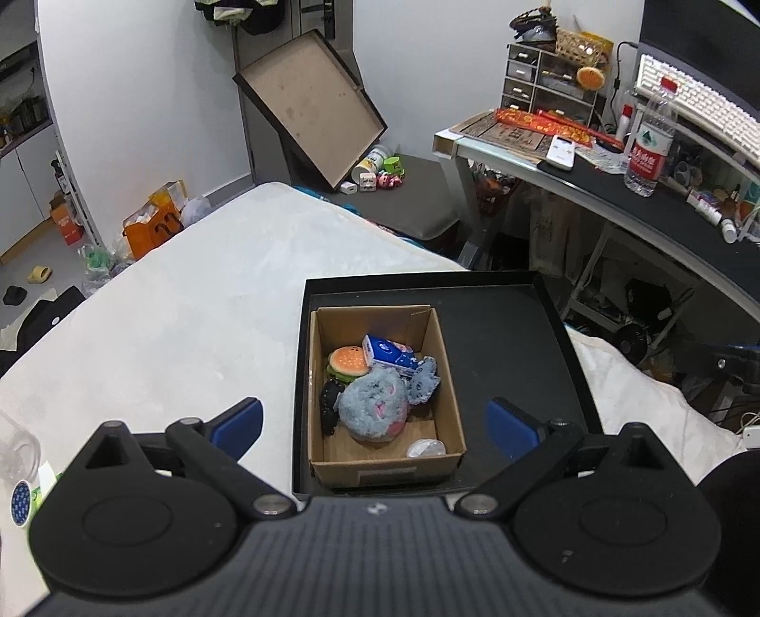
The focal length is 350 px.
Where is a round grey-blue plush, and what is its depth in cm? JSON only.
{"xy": [375, 404], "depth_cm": 38.9}
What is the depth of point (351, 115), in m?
0.93
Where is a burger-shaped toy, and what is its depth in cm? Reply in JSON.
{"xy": [349, 363], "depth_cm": 44.8}
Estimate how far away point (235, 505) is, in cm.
5.8
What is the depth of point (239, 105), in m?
1.47
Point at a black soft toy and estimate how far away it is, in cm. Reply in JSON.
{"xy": [330, 404], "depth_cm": 40.2}
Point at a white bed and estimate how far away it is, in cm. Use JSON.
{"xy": [190, 304], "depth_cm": 58.0}
